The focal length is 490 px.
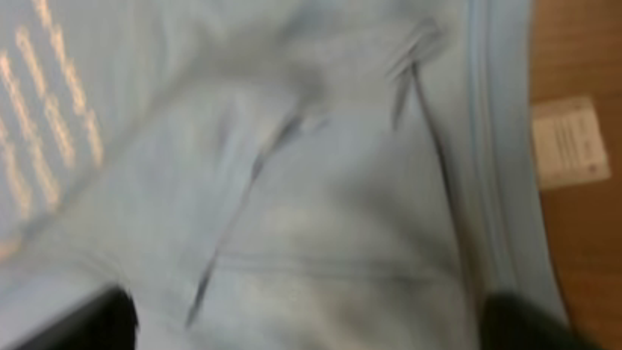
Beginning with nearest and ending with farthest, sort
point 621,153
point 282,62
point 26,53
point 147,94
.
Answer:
point 621,153
point 282,62
point 147,94
point 26,53

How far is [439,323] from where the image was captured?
0.684ft

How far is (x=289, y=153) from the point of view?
0.713 ft

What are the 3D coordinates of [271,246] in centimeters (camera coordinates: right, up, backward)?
(-1.8, -3.2, -22.8)

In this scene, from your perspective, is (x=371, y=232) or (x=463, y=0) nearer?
(x=463, y=0)

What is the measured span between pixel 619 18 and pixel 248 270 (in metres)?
0.18

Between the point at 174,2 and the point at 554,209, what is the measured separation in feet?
0.61

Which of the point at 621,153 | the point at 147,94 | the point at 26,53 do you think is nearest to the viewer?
the point at 621,153

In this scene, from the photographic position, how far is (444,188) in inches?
7.81

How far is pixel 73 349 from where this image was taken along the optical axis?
73 mm

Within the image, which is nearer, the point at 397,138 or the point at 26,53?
the point at 397,138

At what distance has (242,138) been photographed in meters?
0.22

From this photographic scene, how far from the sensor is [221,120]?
225mm

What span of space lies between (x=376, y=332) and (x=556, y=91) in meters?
0.12

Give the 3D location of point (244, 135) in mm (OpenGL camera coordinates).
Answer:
(-30, 18, -223)

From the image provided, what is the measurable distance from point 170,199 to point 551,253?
6.67 inches

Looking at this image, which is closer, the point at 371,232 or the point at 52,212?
the point at 371,232

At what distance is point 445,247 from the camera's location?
0.20 metres

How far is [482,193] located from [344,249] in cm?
6.2

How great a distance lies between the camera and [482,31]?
183mm

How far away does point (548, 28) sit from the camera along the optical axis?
0.18 m

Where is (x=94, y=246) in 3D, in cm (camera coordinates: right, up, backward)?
(-11.4, -3.7, -26.1)
